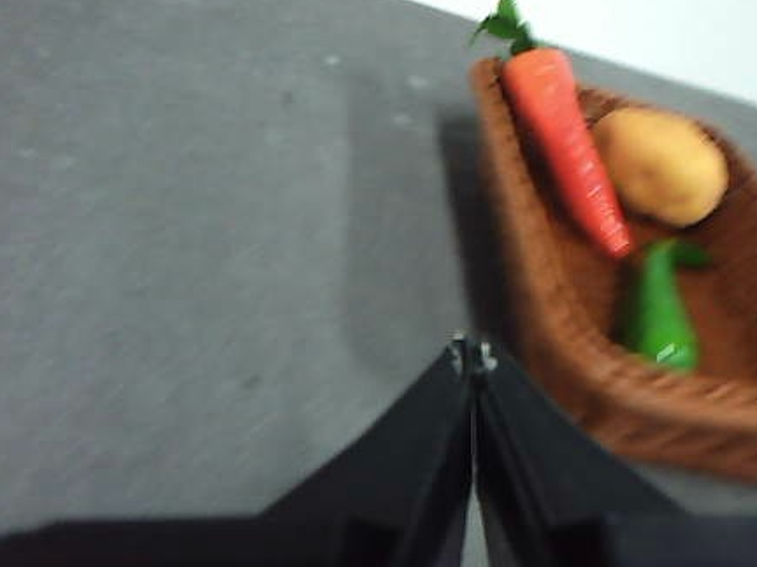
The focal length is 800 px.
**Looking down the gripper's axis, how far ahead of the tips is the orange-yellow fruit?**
34.0 centimetres

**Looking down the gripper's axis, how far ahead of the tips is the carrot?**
32.6 centimetres

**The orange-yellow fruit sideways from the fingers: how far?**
11.2 centimetres to the right

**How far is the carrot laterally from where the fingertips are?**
5.3 centimetres to the right

